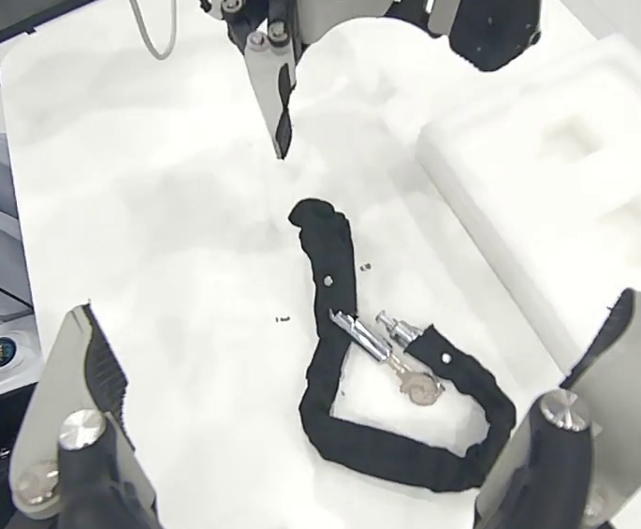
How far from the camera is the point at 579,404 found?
75mm

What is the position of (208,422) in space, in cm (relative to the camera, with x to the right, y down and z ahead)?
(-9.0, 12.4, 35.2)

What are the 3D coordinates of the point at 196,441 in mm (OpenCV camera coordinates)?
(-99, 138, 348)

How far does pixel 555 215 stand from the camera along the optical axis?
1.093 ft

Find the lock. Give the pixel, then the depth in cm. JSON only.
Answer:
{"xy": [401, 456], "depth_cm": 30.6}

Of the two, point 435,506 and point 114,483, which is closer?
point 114,483

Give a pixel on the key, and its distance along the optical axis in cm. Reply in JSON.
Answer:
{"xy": [415, 384], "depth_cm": 33.6}

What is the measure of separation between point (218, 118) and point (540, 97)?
0.995 feet

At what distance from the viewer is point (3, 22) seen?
0.85m

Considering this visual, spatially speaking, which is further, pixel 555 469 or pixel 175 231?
pixel 175 231

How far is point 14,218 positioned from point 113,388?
71.0 centimetres

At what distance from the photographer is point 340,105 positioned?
443 mm

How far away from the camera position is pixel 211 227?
415mm

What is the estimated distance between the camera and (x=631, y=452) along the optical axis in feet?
0.23

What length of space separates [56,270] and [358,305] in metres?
0.28

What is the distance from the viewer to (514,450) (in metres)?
0.08

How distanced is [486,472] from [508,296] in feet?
0.44

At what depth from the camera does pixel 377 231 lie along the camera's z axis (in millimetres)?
388

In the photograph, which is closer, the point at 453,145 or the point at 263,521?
the point at 263,521
